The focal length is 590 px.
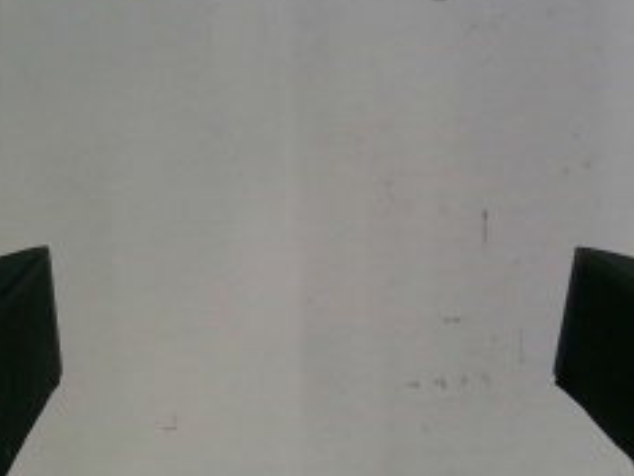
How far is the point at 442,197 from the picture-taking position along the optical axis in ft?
0.79

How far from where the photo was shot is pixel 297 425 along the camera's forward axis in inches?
10.06

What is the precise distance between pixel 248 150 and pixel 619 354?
17.1 cm

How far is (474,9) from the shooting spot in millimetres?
231

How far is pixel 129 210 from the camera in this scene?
23.9 centimetres

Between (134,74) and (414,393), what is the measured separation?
0.574 ft

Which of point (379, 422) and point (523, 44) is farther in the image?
point (379, 422)

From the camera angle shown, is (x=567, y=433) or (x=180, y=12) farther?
(x=567, y=433)

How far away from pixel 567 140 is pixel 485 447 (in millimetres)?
131

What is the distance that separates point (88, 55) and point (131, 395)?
0.14m

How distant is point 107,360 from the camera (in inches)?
9.79

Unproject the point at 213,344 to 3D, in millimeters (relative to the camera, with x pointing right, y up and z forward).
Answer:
(-44, -45, 249)

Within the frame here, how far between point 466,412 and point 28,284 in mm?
213

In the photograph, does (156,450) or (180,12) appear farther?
(156,450)

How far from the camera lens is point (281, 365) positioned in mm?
251

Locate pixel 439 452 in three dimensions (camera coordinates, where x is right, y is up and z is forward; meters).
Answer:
(0.052, -0.092, 0.259)

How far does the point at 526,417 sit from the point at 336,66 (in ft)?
0.54

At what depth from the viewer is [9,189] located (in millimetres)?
236

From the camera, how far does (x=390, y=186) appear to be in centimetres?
24.1

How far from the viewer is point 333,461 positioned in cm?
25.9

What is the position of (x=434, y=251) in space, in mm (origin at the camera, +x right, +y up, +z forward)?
(46, -5, 245)
